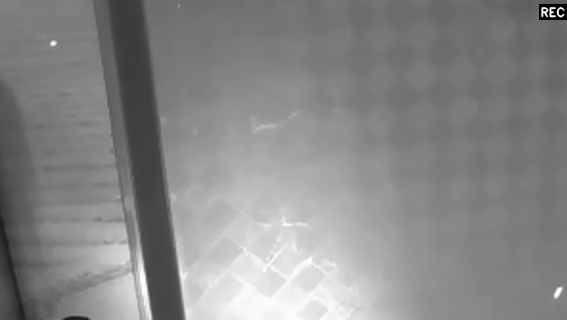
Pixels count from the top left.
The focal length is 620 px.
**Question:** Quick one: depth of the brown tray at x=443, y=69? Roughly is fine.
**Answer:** 26cm

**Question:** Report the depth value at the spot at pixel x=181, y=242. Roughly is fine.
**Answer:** 27cm

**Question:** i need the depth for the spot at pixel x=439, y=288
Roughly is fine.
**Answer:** 29cm

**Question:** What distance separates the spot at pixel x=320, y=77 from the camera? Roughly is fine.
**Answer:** 25cm

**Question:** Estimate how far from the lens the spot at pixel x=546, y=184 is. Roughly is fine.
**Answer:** 28cm

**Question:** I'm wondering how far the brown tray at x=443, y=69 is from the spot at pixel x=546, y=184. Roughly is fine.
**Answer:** 8cm

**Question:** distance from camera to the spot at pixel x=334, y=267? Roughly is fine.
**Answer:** 28cm

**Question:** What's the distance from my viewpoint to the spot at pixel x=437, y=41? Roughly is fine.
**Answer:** 25cm

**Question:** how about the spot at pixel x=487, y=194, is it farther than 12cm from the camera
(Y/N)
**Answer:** Y

